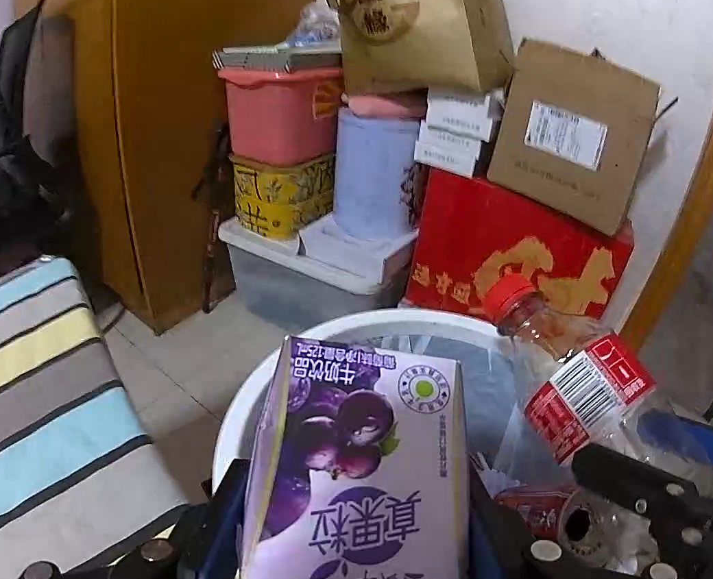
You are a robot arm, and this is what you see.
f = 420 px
Operator: Say the depth of pixel (436,263). No need to be exact. Tell me briefly.
Robot: I'd say 831 mm.
Operator: Estimate the distance between the camera and the white bin located at (232,415). No need to be exact. Tell me briefly.
Robot: About 206 mm.
Operator: At what distance from the camera does the purple milk carton located at (355,484) appear? No need to be exact. Tell me briefly.
Robot: It's 81 mm away.
Operator: How much distance lies between pixel (629,399) and the white bin located at (232,415), point to point? No need to be exact. Tell me briefly.
Robot: Looks like 188 mm.
Operator: Out of pixel (178,561) and pixel (148,398), which one is the farther away? Tell me briefly.
Robot: I'd go with pixel (148,398).
Operator: Checking: how far is pixel (128,27) from the purple milk carton located at (355,484)? No need to be exact. Tell me briefly.
Robot: Around 825 mm, point to point.
